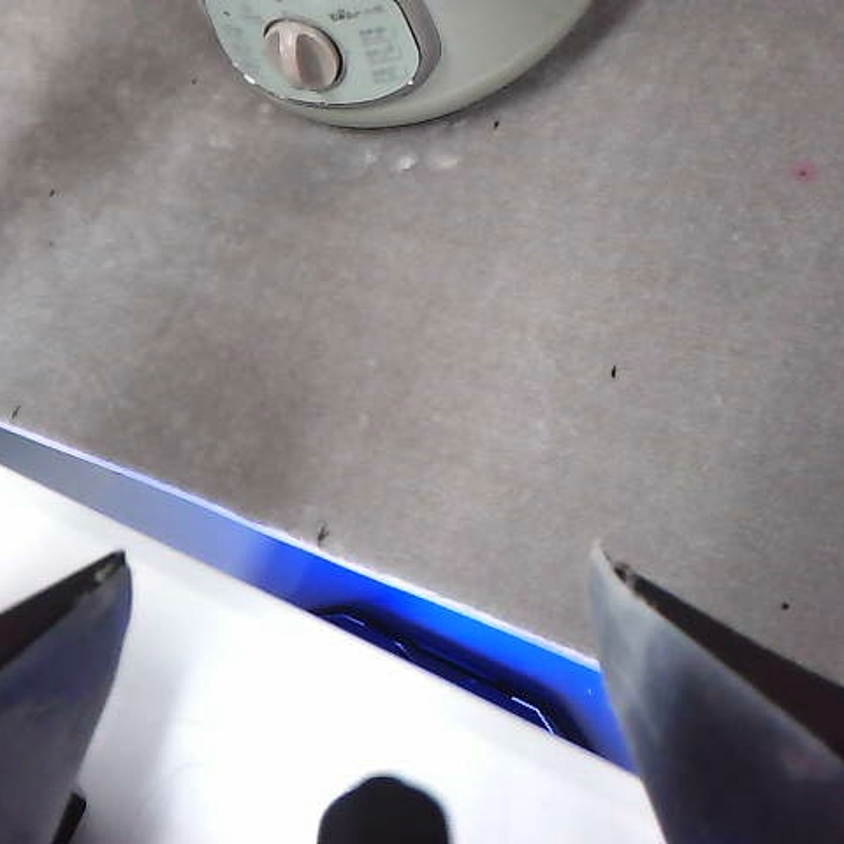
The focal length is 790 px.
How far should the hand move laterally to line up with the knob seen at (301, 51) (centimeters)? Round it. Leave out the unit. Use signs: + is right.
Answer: -3
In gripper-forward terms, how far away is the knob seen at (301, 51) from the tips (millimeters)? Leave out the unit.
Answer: 312
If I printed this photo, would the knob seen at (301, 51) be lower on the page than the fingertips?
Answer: no
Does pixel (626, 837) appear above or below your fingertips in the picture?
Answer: below
